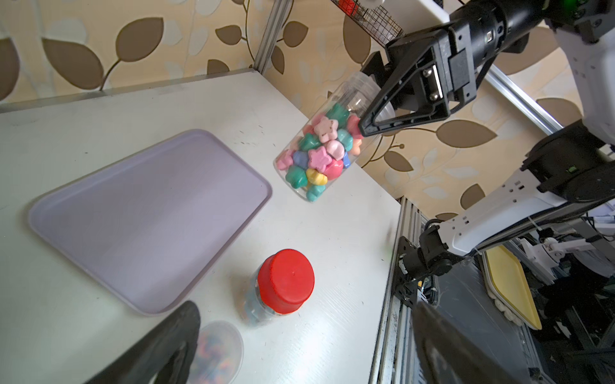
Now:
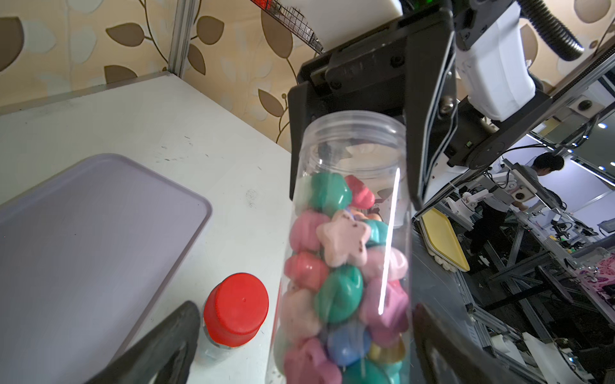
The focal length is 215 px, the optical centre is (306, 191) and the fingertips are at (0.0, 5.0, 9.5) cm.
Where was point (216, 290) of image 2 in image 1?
[271, 258]
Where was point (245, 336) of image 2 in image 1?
[290, 305]
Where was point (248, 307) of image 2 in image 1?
[296, 281]
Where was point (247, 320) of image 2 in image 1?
[294, 292]
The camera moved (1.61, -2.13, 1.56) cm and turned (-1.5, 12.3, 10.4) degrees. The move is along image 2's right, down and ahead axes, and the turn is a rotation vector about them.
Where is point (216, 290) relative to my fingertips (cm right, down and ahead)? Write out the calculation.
In image 1: (271, 258)
Lens distortion: small, but non-square pixels can throw off triangulation
Estimated depth ≈ 24.3 cm
Right of the camera ≈ -10.3 cm
Down from the camera ≈ 10.5 cm
Offset = (right, down, depth) - fingertips = (-10.3, 10.5, 24.3) - (0.0, 5.0, 9.5) = (-10.3, 5.5, 14.8) cm
Is that point where the fingertips would close? no
